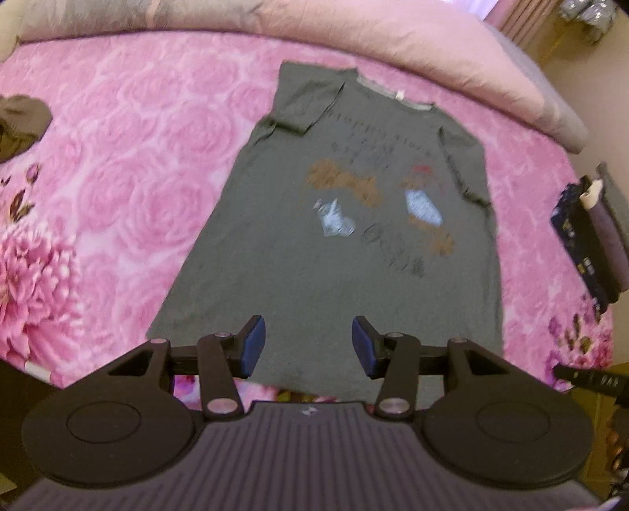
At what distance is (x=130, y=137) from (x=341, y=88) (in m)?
0.39

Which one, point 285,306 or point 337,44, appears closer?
point 285,306

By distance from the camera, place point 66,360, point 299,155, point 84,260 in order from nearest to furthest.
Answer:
point 66,360, point 84,260, point 299,155

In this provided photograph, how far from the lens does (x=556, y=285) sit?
0.47 meters

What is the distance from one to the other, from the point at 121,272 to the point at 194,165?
0.582 feet

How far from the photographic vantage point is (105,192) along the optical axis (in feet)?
1.10

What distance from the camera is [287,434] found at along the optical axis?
0.177 ft

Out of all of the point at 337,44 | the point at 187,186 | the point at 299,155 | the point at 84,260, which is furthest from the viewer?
the point at 337,44

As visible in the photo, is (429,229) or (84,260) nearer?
(84,260)

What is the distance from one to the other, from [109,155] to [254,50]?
377 mm

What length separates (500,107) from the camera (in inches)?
25.62

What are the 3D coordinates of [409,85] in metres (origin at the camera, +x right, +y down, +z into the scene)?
(0.236, -0.403, 0.579)

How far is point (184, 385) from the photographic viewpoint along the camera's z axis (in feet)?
0.92

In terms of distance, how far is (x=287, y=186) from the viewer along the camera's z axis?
398 millimetres

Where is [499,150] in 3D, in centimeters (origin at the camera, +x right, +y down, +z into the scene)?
(47.5, -26.6, 58.8)

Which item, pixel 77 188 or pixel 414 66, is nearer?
pixel 77 188

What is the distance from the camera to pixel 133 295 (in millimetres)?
301

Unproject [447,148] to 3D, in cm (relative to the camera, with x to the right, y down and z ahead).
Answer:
(27.6, -21.6, 51.4)

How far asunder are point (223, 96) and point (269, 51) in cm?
19.1

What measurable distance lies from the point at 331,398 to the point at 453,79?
2.484ft

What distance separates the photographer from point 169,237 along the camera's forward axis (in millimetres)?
337

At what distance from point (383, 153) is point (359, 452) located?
48.4 centimetres

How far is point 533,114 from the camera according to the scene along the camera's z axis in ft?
2.08
